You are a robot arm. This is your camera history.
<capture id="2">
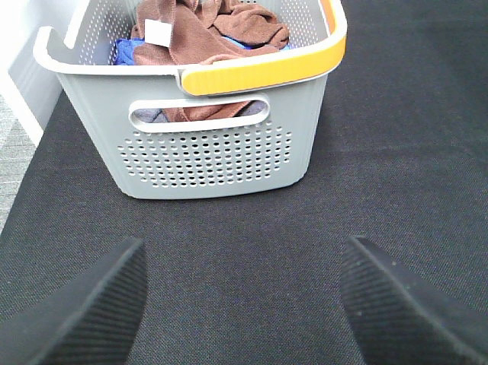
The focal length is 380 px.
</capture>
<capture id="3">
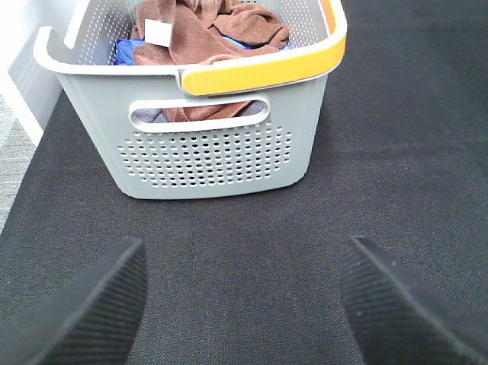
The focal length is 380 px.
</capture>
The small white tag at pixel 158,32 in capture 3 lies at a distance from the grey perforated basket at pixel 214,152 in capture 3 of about 17.9 cm.
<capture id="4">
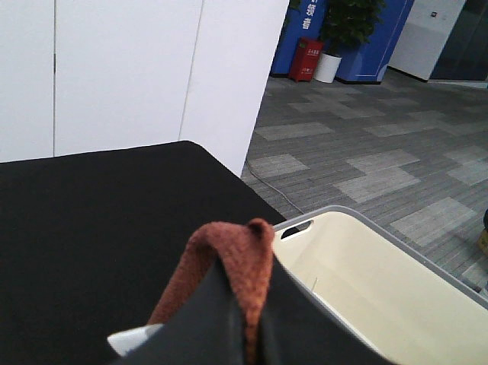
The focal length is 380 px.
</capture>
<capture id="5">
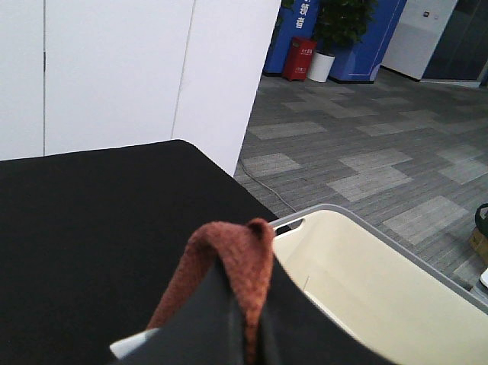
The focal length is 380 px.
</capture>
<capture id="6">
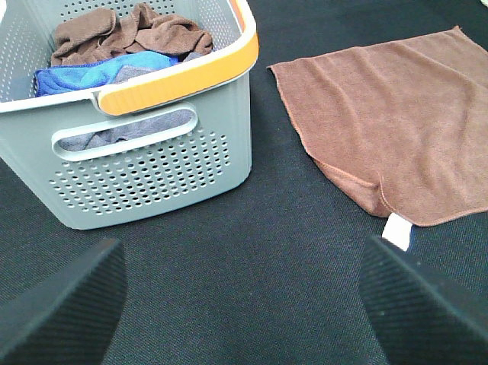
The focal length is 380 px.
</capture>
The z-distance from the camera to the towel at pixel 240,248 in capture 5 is 10.6 cm.
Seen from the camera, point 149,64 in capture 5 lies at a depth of 110.8 cm.
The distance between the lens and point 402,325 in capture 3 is 8.2 cm.
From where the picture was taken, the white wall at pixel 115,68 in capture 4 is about 103.5 cm away.
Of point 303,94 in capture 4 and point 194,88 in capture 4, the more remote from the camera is point 303,94 in capture 4.
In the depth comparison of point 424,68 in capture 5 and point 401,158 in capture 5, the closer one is point 401,158 in capture 5.
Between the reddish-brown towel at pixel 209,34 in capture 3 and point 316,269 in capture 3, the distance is 32.6 cm.
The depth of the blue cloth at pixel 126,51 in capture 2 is 50.0 cm.
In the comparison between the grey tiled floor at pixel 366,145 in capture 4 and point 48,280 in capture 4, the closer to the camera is point 48,280 in capture 4.
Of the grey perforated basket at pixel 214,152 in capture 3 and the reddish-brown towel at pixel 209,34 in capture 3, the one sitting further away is the reddish-brown towel.
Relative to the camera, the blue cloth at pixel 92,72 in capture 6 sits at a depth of 49.8 cm.
